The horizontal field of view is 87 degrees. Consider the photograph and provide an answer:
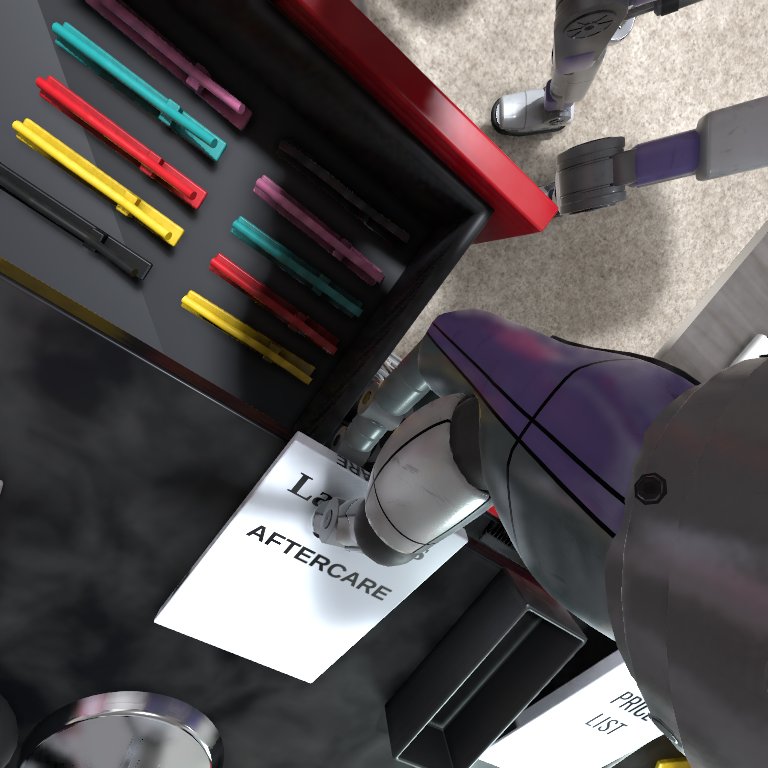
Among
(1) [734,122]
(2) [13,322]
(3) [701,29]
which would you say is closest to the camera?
(2) [13,322]

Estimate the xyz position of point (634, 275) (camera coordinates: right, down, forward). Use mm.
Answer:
(665, -288, 1067)

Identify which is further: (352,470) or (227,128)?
(227,128)

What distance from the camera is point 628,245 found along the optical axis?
104.2 centimetres

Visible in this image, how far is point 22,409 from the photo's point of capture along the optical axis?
175 millimetres

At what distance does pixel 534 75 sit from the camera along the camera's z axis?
901mm

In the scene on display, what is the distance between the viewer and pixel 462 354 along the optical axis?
10.5 centimetres

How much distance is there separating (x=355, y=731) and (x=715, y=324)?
137.0 centimetres

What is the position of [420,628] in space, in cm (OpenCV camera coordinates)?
(2.2, 14.7, 24.2)

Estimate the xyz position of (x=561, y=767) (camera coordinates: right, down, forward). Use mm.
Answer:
(123, 265, 278)

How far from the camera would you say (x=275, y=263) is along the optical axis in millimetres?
289

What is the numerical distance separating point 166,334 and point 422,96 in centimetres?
22.9

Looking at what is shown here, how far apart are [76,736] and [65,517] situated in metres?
0.125

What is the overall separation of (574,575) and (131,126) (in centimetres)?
33.6

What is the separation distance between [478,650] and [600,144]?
56.9cm

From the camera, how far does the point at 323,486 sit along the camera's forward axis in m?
0.171

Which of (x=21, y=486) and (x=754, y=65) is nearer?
(x=21, y=486)

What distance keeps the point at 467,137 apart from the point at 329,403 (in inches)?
6.57

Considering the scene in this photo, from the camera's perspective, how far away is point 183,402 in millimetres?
185

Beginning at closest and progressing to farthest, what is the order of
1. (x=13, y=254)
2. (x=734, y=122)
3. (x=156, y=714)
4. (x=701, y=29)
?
(x=156, y=714) → (x=13, y=254) → (x=734, y=122) → (x=701, y=29)

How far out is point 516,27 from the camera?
87.1 centimetres

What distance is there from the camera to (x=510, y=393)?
0.078 m

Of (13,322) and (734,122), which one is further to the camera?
(734,122)
